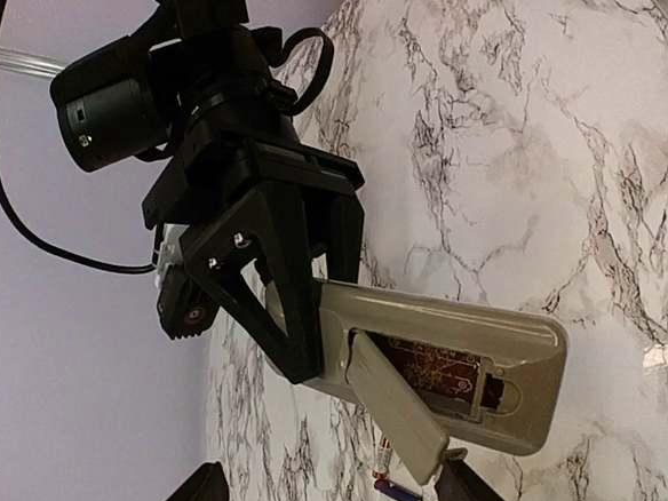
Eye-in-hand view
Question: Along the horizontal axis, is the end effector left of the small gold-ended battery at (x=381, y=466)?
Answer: yes

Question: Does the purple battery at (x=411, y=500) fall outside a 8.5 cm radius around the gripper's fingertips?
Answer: yes

